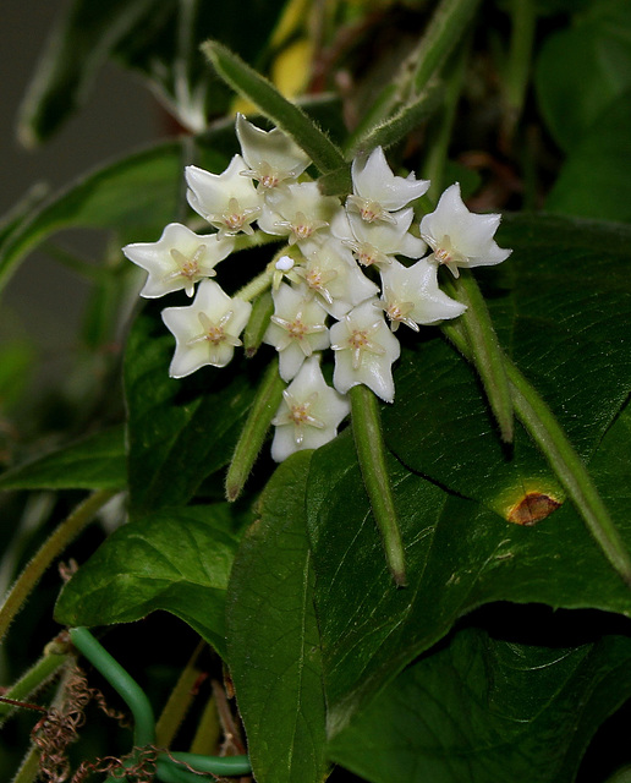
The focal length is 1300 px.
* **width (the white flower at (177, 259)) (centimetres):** 1.5
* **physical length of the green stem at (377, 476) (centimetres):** 2.9
